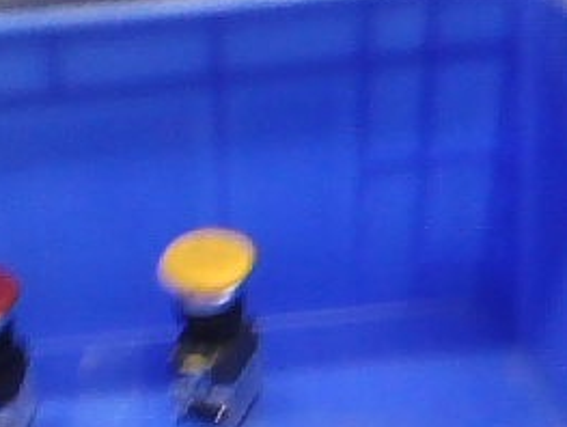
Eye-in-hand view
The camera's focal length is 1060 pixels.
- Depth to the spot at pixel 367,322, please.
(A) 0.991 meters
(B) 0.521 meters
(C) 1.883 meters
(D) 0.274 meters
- (B) 0.521 meters
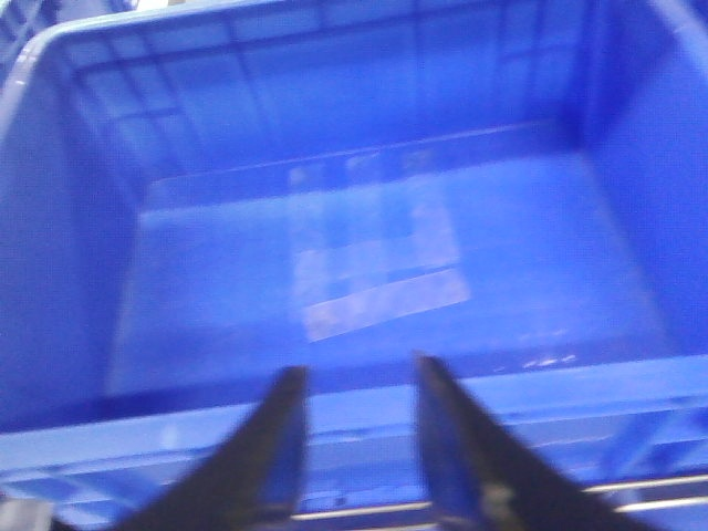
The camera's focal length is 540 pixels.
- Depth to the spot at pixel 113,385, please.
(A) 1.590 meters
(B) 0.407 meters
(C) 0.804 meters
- (B) 0.407 meters
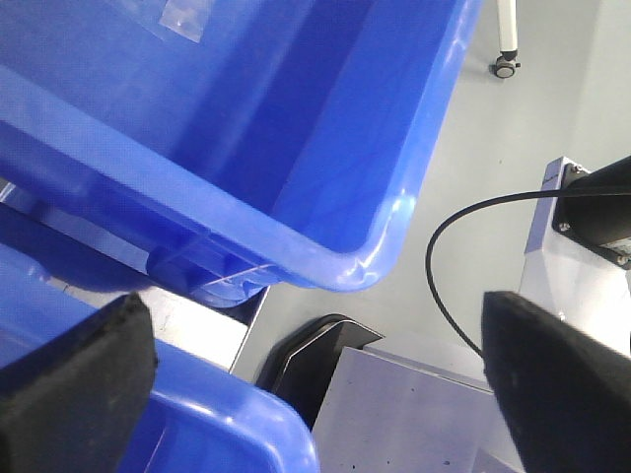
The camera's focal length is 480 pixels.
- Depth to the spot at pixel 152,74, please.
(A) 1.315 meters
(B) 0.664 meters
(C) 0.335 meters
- (C) 0.335 meters
